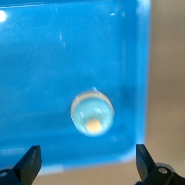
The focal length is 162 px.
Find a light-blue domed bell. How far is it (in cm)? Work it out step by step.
Location: (91, 113)
Edges: (72, 122), (112, 104)
Apparent span = √((112 - 72)² + (122 - 104)²) = 44 px
Real span ≈ 6.2 cm
Depth = focal length · real span / apparent span = 162 · 6.2 / 44 = 22.8 cm
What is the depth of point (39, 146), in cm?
14.6
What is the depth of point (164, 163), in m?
0.326
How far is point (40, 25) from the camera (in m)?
0.205
